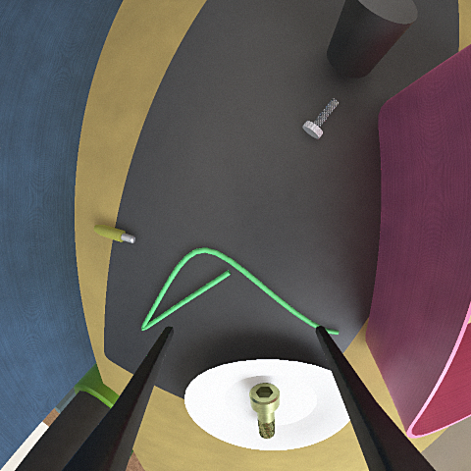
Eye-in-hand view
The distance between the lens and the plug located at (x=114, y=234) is 0.149 metres.
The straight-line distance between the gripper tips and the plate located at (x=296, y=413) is 0.165 metres.
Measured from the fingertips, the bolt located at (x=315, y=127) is 0.112 metres away.
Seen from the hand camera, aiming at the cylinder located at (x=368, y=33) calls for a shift up.
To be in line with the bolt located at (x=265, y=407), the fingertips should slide 0.015 metres right.
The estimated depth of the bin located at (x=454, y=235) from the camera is 0.063 metres.
